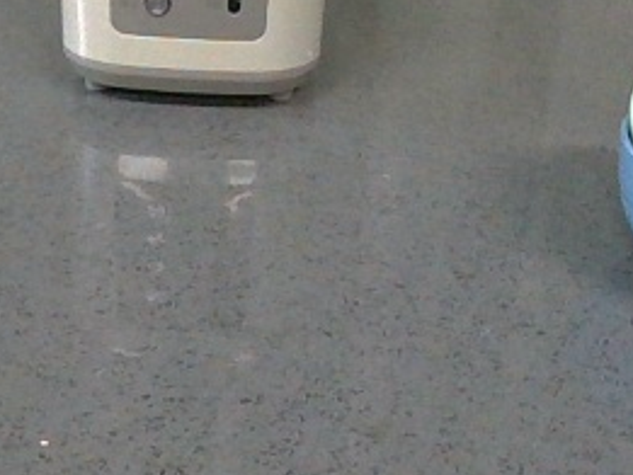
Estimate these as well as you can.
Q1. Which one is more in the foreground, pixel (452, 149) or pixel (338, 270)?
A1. pixel (338, 270)

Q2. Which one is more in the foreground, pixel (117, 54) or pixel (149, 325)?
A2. pixel (149, 325)

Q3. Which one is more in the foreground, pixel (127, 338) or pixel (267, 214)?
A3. pixel (127, 338)

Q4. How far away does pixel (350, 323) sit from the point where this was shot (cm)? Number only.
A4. 38.7

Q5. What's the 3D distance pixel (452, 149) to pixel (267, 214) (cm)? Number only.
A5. 13.4

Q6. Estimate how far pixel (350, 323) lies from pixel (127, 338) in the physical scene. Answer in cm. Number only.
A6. 8.8

